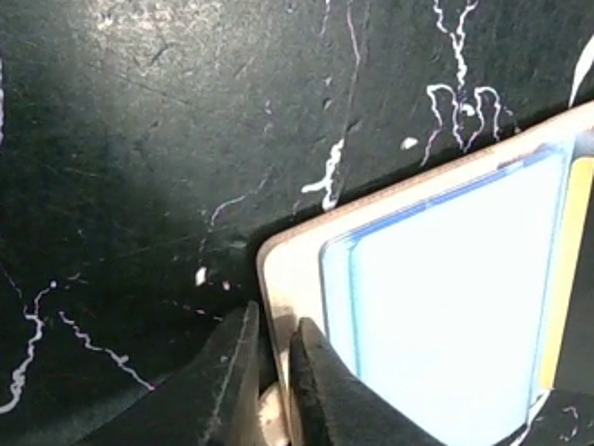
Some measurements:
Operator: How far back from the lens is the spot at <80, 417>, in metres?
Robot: Approx. 0.139 metres
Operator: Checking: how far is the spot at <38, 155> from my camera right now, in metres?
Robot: Approx. 0.109 metres
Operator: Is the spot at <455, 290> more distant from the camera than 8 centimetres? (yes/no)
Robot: Yes
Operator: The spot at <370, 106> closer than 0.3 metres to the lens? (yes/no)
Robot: Yes
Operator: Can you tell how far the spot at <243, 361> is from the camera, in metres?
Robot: Approx. 0.114 metres
